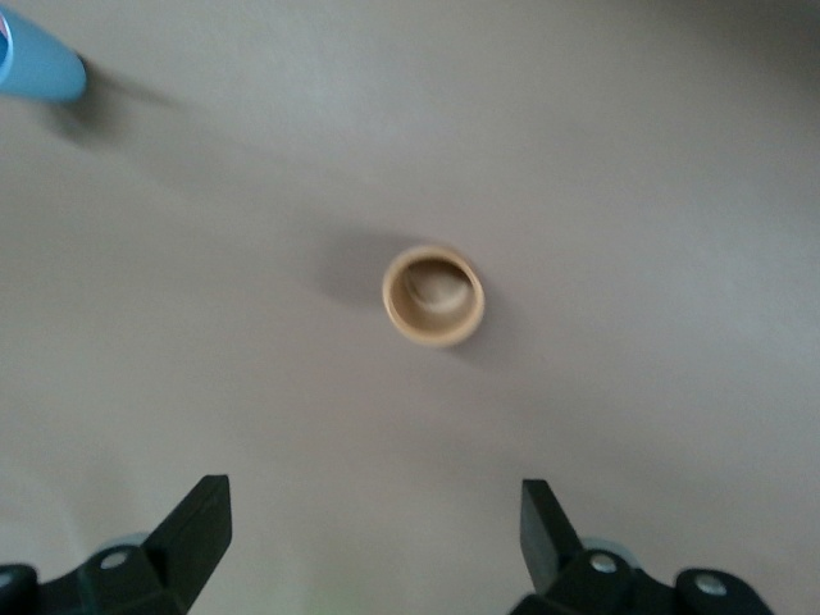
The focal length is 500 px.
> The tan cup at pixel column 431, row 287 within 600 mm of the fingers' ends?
yep
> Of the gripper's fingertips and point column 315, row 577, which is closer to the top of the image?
the gripper's fingertips
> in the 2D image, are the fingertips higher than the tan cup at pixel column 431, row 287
nope
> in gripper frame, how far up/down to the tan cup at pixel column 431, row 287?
41 mm up
